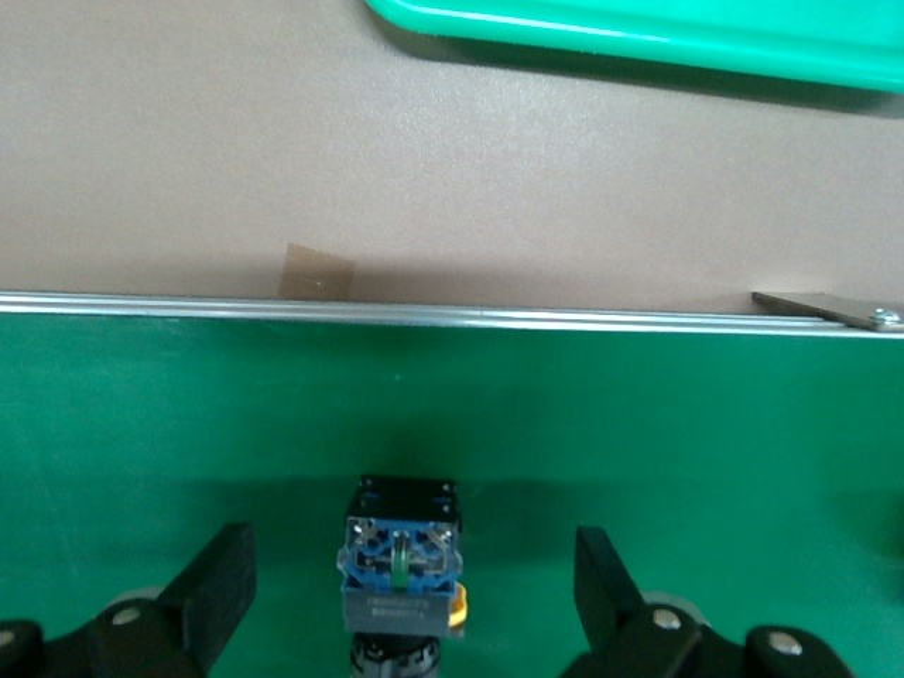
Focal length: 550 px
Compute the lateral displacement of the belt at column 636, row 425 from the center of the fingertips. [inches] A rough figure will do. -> right 3 in
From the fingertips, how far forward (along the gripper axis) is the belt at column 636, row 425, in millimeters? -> 14 mm
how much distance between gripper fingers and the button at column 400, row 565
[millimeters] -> 15 mm
